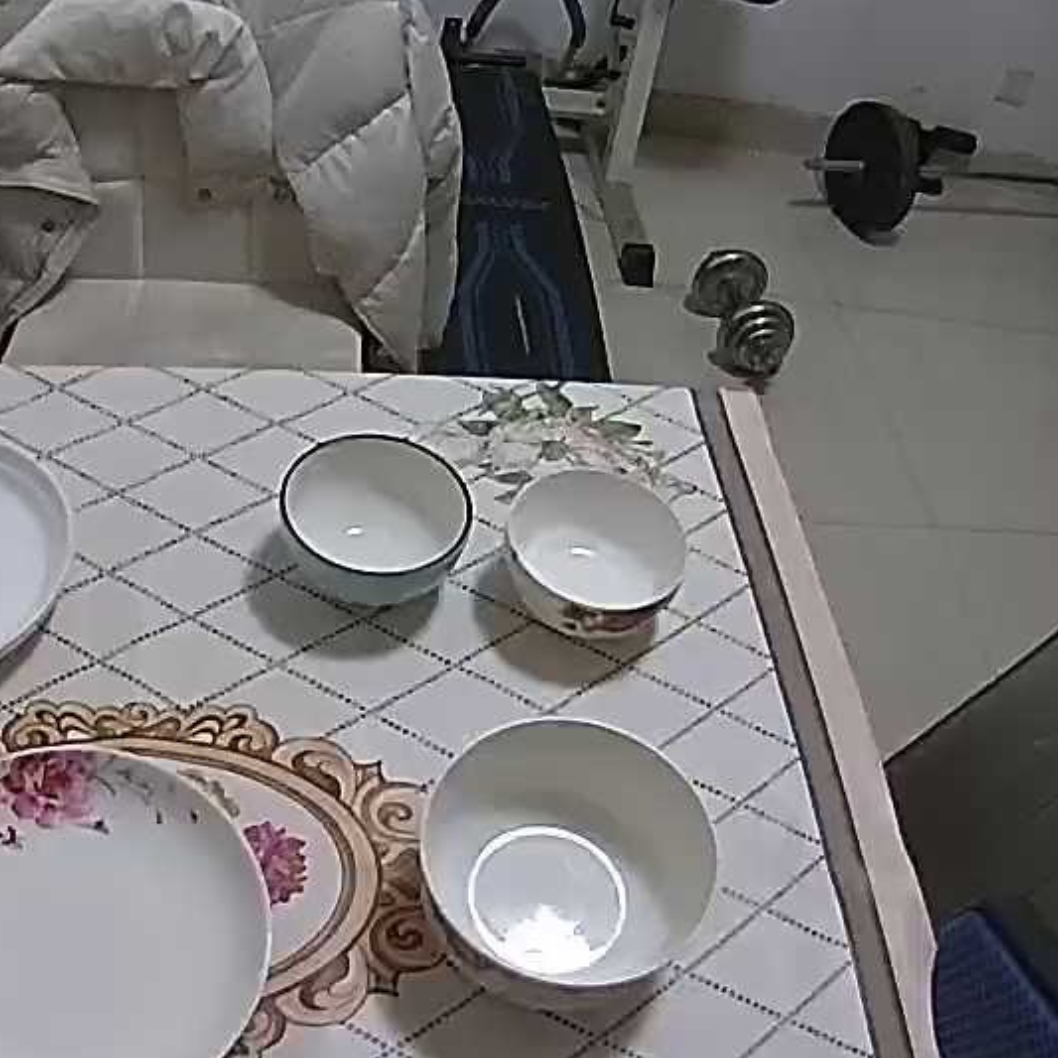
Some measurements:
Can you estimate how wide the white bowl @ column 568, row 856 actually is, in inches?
about 6.0 inches

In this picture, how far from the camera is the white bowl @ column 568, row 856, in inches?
about 24.7 inches

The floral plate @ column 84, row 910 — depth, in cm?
about 57.6 centimetres

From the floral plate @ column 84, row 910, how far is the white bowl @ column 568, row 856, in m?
about 0.250 metres

